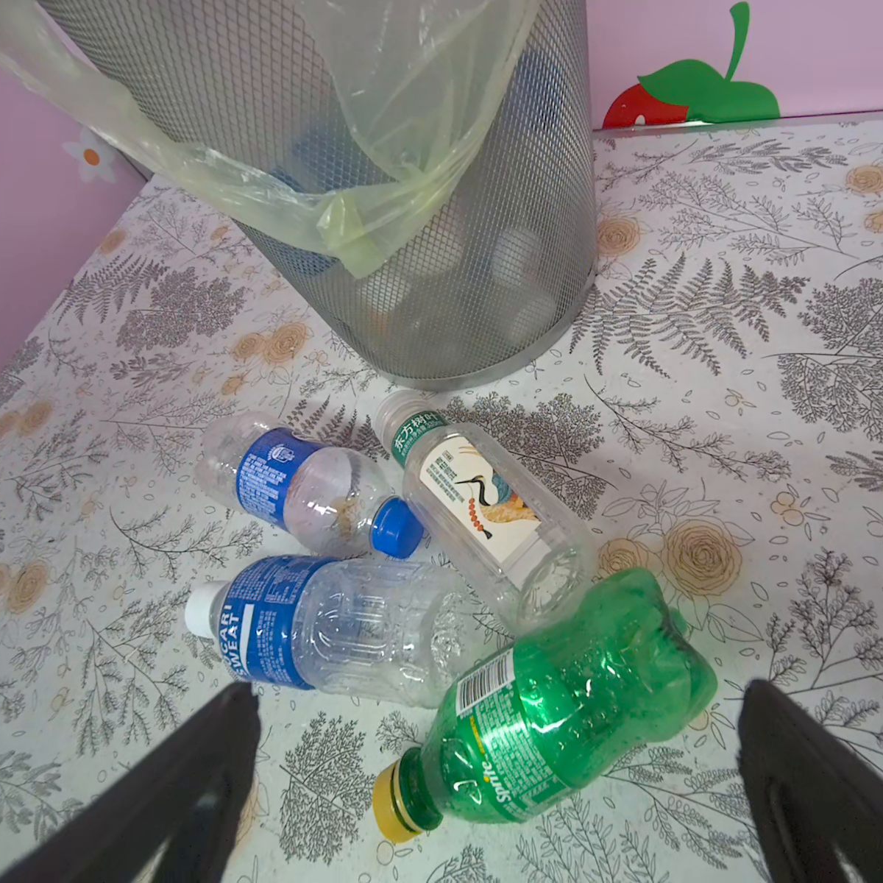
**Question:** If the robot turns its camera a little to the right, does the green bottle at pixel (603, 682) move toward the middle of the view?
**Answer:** yes

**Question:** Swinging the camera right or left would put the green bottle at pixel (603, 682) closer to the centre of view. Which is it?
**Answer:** right

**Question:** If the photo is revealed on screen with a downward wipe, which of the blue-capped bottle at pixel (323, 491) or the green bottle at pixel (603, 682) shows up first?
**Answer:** the blue-capped bottle

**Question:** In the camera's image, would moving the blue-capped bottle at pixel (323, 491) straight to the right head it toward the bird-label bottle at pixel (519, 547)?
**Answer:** yes

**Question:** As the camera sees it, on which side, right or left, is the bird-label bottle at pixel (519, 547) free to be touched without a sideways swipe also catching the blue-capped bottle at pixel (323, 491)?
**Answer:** right

